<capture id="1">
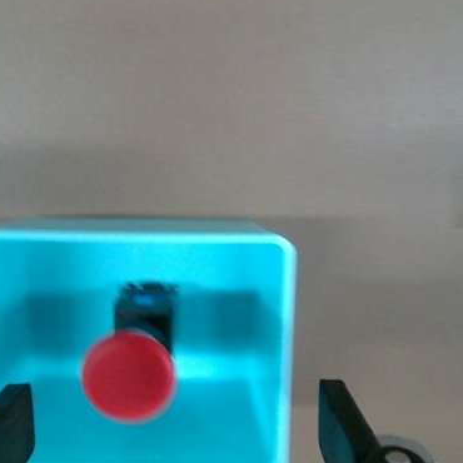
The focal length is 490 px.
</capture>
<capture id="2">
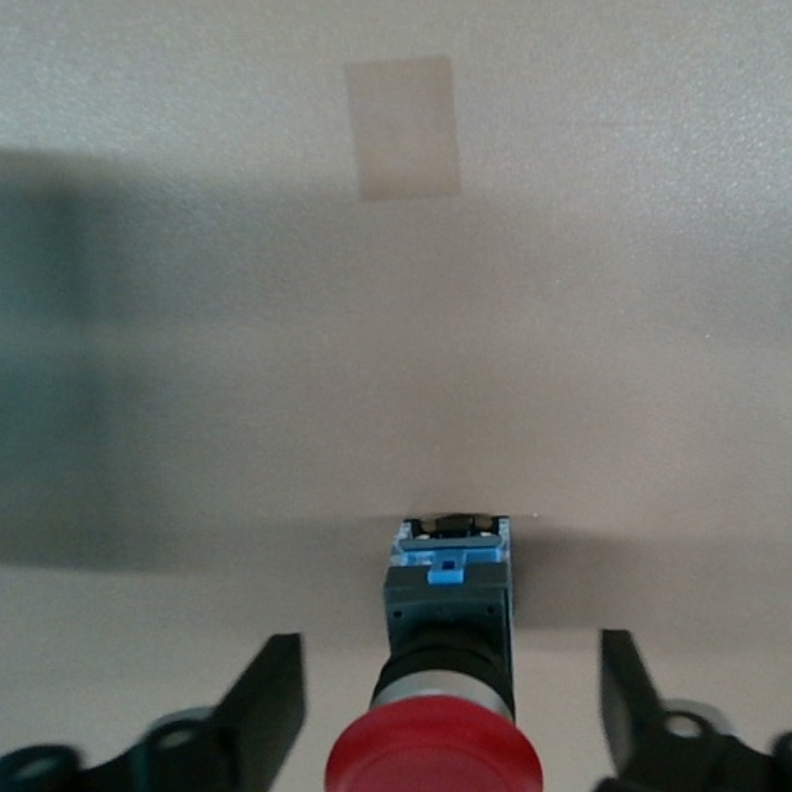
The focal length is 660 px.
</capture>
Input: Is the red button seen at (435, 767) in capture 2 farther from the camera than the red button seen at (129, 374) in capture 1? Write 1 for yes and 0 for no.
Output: 0
